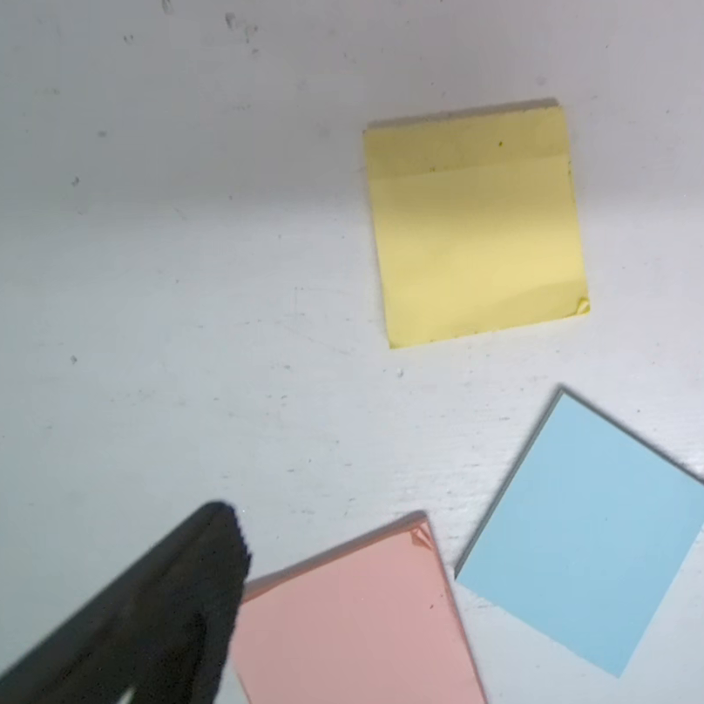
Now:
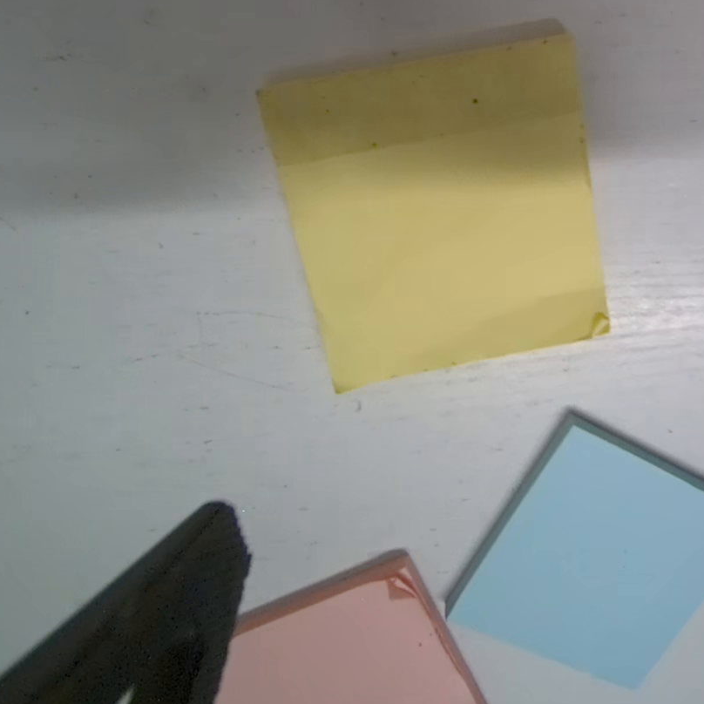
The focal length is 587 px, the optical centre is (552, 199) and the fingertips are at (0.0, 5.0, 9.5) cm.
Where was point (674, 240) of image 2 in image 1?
[635, 251]
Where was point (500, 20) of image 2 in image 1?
[518, 97]
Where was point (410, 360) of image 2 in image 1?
[445, 328]
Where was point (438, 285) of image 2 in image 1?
[469, 271]
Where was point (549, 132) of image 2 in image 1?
[548, 167]
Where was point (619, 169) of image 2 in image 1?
[594, 197]
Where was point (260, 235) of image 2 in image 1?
[348, 232]
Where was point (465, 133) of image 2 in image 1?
[493, 164]
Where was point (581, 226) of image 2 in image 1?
[569, 234]
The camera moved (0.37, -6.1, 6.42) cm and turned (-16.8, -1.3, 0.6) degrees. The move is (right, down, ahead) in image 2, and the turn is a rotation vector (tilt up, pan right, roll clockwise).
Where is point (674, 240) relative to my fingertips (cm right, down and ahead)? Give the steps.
In image 1: (635, 251)
Lens distortion: small
Without the rotation = (635, 251) rotated by (16.8, 1.3, -0.6) degrees = (650, 76)
Disparity in y = 76 - 240 = -164 px
Pixels from centre = 76 - 199 = -123 px
Depth = (focal length * move down - pixels from centre * move ahead) / disparity = (587 * (-6.1) - (-123) * 6.42) / (-164) = (-3580.7 - (-789.66)) / (-164) = -2791.04 / (-164) = 17.0 cm
Right of the camera = (x - centre x) * depth / focal length = (674 - 552) * 17.0 / 587 = 3.5 cm
Down from the camera = (y - centre y) * depth / focal length = (240 - 199) * 17.0 / 587 = 1.2 cm
Offset = (right, down, depth) - fingertips = (3.5, 1.2, 17.0) - (0.0, 5.0, 9.5) = (3.5, -3.8, 7.5) cm
If I closed now, would that point be between the fingertips? no
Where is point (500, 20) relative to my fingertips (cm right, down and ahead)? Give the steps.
In image 1: (518, 97)
Lens distortion: small
Without the rotation = (518, 97) rotated by (16.8, 1.3, -0.6) degrees = (527, -95)
Disparity in y = -95 - 20 = -115 px
Pixels from centre = -95 - 199 = -294 px
Depth = (focal length * move down - pixels from centre * move ahead) / disparity = (587 * (-6.1) - (-294) * 6.42) / (-115) = (-3580.7 - (-1887.48)) / (-115) = -1693.22 / (-115) = 14.7 cm
Right of the camera: about -1.3 cm
Down from the camera: about -4.2 cm
Offset = (right, down, depth) - fingertips = (-1.3, -4.2, 14.7) - (0.0, 5.0, 9.5) = (-1.3, -9.2, 5.2) cm
If I closed now, would that point be between the fingertips? no
